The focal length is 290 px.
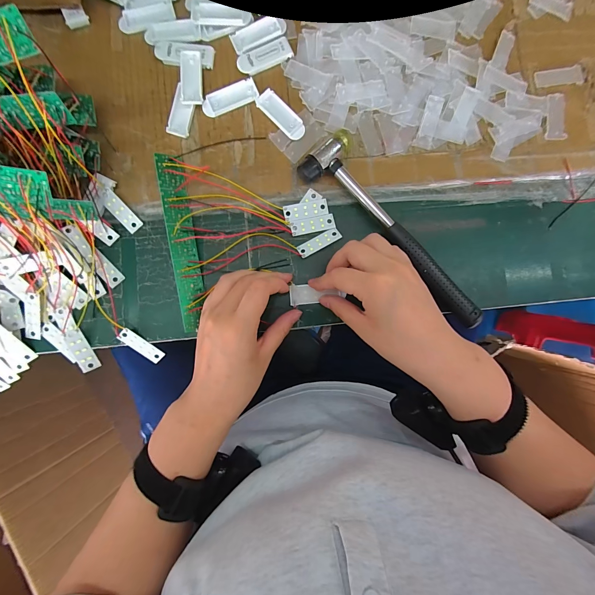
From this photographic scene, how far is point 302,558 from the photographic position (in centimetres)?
15.6

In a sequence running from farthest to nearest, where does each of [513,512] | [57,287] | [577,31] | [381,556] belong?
[577,31], [57,287], [513,512], [381,556]

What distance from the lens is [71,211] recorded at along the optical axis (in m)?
0.262

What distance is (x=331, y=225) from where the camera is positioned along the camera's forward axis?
0.996ft

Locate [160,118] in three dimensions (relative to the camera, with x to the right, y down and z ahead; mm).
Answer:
(-140, -183, 300)

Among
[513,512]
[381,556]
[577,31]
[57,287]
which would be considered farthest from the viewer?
[577,31]

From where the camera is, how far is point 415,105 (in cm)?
29.7

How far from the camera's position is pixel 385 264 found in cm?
23.8

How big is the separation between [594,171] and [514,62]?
0.145m

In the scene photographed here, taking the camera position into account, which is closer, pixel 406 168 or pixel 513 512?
pixel 513 512

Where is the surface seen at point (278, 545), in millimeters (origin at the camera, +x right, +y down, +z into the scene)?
(-10, 138, 163)

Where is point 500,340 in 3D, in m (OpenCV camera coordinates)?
(0.418, 0.089, 0.603)

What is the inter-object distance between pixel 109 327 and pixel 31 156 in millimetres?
160

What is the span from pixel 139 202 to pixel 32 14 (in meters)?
0.217

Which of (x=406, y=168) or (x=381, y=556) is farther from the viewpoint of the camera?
(x=406, y=168)

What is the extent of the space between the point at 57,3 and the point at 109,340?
0.334 metres

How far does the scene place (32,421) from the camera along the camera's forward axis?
629 millimetres

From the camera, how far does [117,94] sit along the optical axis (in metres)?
0.295

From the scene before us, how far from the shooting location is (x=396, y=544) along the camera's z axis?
0.547ft

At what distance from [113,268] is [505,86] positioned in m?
0.446

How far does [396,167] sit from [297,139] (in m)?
0.108

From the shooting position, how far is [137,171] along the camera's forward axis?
298 mm
